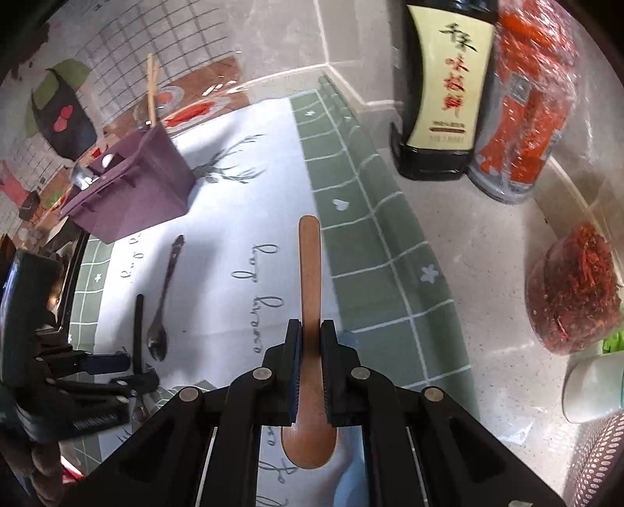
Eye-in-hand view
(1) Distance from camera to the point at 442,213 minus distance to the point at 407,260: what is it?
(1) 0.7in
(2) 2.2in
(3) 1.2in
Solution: 3
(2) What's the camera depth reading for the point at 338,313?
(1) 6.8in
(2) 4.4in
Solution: 1
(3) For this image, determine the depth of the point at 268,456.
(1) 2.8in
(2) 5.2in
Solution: 2
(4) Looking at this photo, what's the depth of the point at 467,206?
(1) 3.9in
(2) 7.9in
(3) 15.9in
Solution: 2
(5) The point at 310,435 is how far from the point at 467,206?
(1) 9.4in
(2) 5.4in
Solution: 1
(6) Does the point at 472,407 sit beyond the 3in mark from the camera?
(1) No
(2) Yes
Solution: 2
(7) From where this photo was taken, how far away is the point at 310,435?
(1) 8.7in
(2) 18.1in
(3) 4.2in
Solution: 3
